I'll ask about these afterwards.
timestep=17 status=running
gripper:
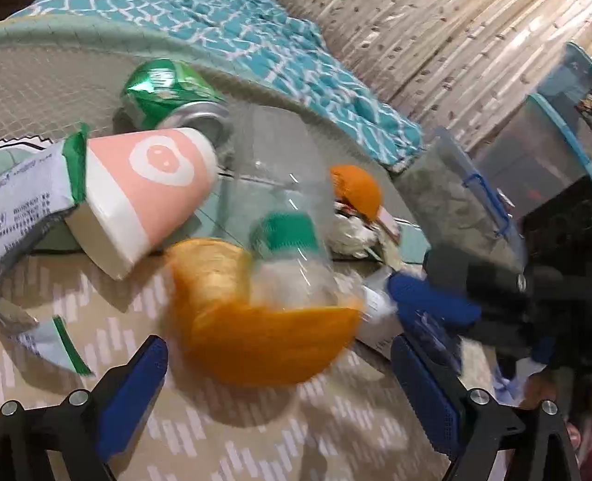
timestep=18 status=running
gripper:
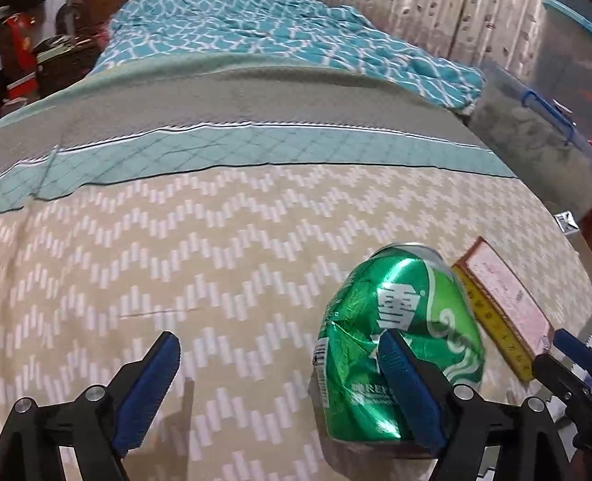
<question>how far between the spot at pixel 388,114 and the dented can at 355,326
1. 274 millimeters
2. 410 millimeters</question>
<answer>2.</answer>
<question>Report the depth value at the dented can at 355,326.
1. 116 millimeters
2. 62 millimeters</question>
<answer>1.</answer>
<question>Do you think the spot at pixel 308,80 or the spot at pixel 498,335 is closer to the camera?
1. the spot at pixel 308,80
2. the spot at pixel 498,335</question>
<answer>2.</answer>
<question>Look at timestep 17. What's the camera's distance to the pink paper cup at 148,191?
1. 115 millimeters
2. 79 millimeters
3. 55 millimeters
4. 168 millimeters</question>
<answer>1.</answer>
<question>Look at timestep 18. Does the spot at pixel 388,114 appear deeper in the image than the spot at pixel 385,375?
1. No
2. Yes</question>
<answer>2.</answer>
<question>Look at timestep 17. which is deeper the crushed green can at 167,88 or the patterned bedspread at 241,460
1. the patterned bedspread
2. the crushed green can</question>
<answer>2.</answer>
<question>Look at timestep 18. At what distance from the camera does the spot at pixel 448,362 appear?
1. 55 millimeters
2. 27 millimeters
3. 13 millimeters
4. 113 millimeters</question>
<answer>4.</answer>
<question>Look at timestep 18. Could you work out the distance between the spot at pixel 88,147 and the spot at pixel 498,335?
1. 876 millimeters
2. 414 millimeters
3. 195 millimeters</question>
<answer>2.</answer>
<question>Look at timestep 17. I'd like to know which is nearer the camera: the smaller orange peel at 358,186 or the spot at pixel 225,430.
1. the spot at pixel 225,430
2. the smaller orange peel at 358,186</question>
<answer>1.</answer>
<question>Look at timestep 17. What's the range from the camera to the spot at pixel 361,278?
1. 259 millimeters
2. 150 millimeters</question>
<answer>1.</answer>
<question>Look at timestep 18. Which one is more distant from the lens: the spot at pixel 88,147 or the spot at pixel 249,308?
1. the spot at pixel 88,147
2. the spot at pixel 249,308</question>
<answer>1.</answer>
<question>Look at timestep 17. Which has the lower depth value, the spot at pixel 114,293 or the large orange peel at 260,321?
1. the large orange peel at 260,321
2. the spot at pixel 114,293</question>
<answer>1.</answer>
